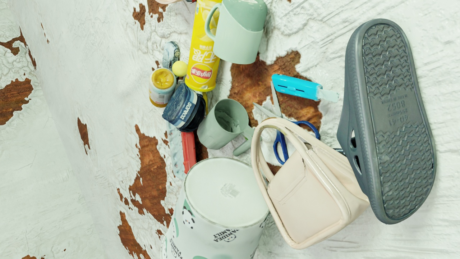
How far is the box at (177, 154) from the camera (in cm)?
95.1
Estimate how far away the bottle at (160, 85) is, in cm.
88.9
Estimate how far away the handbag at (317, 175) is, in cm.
59.2
